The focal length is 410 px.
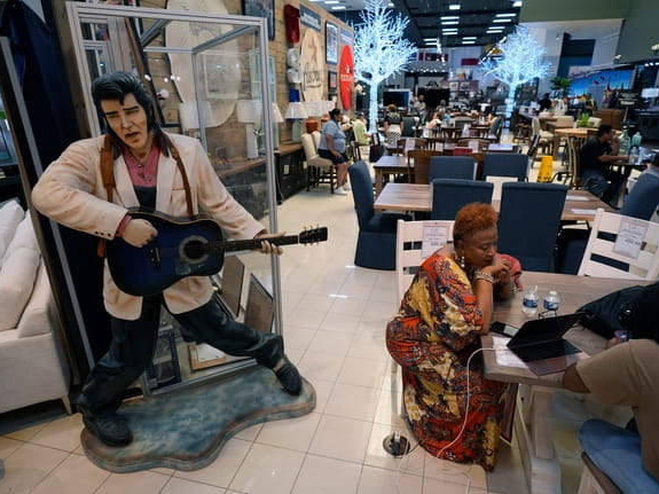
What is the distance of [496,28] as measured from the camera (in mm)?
19901

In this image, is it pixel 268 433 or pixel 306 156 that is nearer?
pixel 268 433

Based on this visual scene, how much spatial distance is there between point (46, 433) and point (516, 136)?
48.7 ft

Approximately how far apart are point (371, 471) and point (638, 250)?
6.20 feet

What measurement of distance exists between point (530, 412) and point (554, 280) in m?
0.69

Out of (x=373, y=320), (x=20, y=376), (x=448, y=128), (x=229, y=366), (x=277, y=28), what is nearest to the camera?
(x=20, y=376)

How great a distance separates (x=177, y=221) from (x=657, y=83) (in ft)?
50.8

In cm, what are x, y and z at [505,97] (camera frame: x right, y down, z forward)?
(912, -767, 2090)

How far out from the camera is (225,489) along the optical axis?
6.20ft

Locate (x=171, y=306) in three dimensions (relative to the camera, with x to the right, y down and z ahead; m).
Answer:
(-0.72, 0.27, 1.90)

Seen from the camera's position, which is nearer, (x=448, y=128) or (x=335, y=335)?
(x=335, y=335)

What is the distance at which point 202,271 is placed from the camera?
5.88 ft

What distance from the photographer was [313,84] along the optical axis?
7.95m

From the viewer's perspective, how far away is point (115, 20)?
6.95 feet

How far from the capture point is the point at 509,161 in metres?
4.87

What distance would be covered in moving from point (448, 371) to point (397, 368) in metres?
0.78

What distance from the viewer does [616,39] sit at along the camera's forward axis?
12.9 m

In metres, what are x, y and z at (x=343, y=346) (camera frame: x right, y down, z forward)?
(0.10, 0.71, 2.93)

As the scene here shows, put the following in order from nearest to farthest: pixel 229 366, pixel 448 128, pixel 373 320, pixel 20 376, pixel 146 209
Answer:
1. pixel 146 209
2. pixel 20 376
3. pixel 229 366
4. pixel 373 320
5. pixel 448 128

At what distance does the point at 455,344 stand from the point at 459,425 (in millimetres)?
472

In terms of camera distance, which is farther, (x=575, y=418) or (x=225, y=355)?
(x=225, y=355)

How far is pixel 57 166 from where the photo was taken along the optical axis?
1.59m

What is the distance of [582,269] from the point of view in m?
2.55
